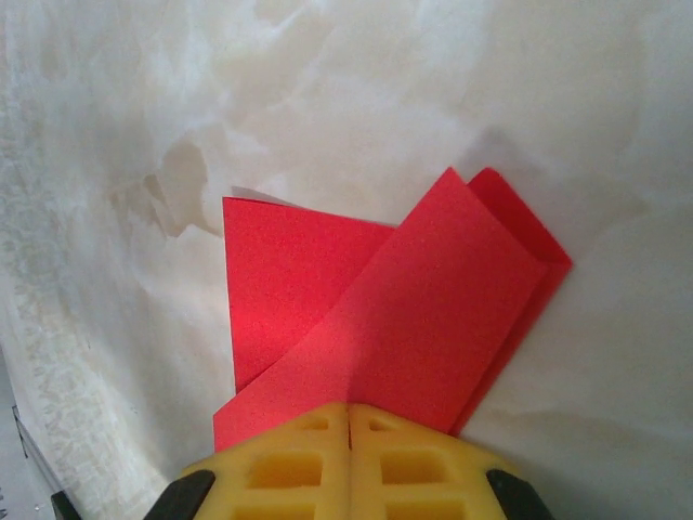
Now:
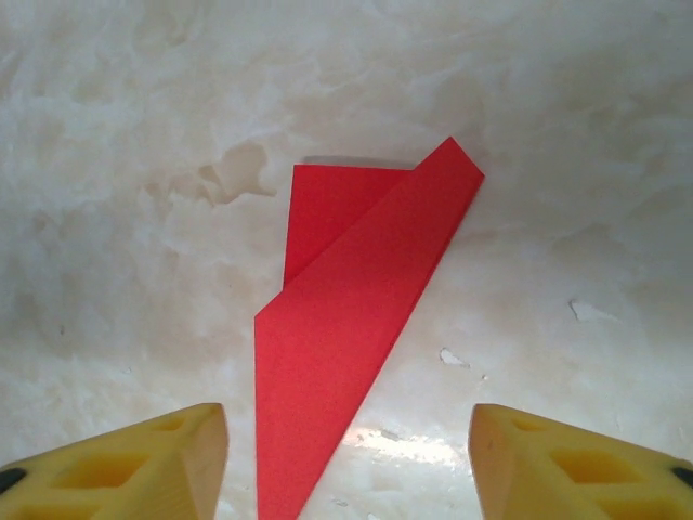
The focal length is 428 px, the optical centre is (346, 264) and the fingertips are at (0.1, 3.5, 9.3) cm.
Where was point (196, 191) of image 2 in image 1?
[147, 211]
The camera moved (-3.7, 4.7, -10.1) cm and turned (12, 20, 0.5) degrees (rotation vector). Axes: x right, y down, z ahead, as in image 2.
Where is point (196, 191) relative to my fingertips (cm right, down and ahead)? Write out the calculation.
Same point in image 1: (147, 211)
Lens distortion: small
Corrected for the turn = (147, 211) rotated by (-12, -20, -0.5) degrees = (-80, 303)
Shift in x = -80 − 196 = -276 px
Pixels from centre = -80 − 346 = -426 px
Depth = (focal length × move right − pixels from centre × move ahead) / shift = (428 × (-3.7) − (-426) × (-10.1)) / (-276) = (-1583.6 − 4302.6) / (-276) = -5886.2 / (-276) = 21.3 cm
Right of the camera = (x − centre x) × depth / focal length = (196 − 346) × 21.3 / 428 = -7.5 cm
Down from the camera = (y − centre y) × depth / focal length = (191 − 264) × 21.3 / 428 = -3.6 cm
Offset = (right, down, depth) − fingertips = (-7.5, -3.6, 21.3) − (0.1, 3.5, 9.3) = (-7.6, -7.1, 12.0) cm
Between the fingers? no
